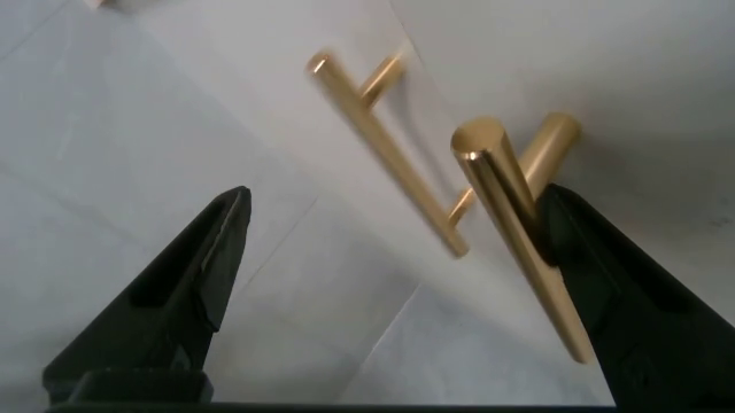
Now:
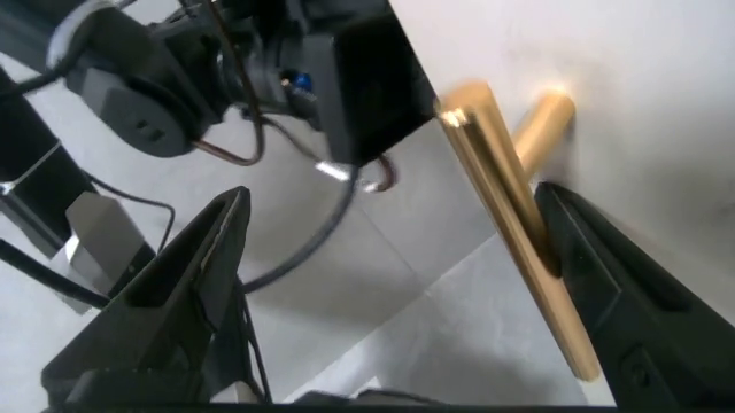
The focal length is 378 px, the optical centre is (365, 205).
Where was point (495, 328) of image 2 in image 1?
[437, 393]
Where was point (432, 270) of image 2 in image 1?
[363, 344]
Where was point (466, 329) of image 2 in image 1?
[410, 401]
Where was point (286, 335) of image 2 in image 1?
out of view
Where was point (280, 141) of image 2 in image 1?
hidden
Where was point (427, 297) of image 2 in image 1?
[365, 373]
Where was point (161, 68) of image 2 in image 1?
out of view
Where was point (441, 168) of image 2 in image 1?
[345, 247]
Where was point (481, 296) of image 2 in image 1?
[417, 361]
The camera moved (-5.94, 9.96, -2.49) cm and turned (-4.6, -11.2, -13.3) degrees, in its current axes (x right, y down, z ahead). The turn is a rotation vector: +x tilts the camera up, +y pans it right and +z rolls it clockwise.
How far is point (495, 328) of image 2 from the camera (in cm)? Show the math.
In image 1: (437, 393)
Lens distortion: small
Corrected for the turn = (437, 393) rotated by (4.6, 11.2, 13.3) degrees = (469, 384)
Disparity in y = 384 - 328 = 56 px
Pixels from centre = 384 - 205 = 179 px
Depth = (focal length * move down - pixels from centre * move ahead) / disparity = (378 * 9.96 - 179 * (-2.49)) / 56 = (3764.88 - (-445.71)) / 56 = 4210.59 / 56 = 75.2 cm
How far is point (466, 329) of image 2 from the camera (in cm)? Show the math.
In image 1: (410, 401)
Lens distortion: small
Corrected for the turn = (410, 401) rotated by (4.6, 11.2, 13.3) degrees = (440, 383)
Disparity in y = 383 - 329 = 54 px
Pixels from centre = 383 - 205 = 178 px
Depth = (focal length * move down - pixels from centre * move ahead) / disparity = (378 * 9.96 - 178 * (-2.49)) / 54 = (3764.88 - (-443.22)) / 54 = 4208.1 / 54 = 77.9 cm
